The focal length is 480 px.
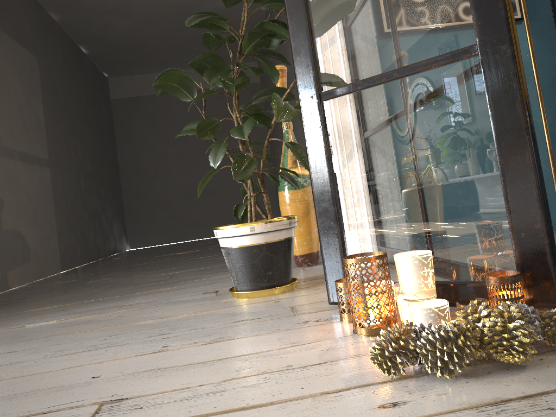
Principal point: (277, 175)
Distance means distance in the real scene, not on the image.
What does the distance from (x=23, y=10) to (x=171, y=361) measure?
488 cm

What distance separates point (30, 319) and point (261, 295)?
1099mm

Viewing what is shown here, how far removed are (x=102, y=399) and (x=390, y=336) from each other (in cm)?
59

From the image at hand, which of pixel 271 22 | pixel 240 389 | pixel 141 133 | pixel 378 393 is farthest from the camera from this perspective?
pixel 141 133

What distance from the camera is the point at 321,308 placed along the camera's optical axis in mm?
1519

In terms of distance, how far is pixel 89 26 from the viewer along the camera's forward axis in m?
6.21

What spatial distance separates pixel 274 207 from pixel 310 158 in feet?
22.9

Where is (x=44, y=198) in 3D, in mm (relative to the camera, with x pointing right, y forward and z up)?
(-2314, 4755, -231)

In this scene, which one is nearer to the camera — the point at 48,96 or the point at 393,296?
the point at 393,296

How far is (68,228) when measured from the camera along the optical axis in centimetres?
534

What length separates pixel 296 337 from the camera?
1227 mm

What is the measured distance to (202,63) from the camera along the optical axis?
202cm

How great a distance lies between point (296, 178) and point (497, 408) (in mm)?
1913

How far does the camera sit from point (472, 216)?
4.06ft

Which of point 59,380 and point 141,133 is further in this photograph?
point 141,133

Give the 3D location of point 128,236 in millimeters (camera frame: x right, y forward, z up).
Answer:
(-2544, 8200, -1038)

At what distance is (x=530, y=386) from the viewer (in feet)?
2.47

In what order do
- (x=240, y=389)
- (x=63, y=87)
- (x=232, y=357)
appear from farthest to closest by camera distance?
1. (x=63, y=87)
2. (x=232, y=357)
3. (x=240, y=389)

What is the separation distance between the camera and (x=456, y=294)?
126cm

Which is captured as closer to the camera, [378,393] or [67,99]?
[378,393]

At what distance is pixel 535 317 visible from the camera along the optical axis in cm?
89

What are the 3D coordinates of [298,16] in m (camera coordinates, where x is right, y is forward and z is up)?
(0.07, 1.54, 0.51)

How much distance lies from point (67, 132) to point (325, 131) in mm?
5045
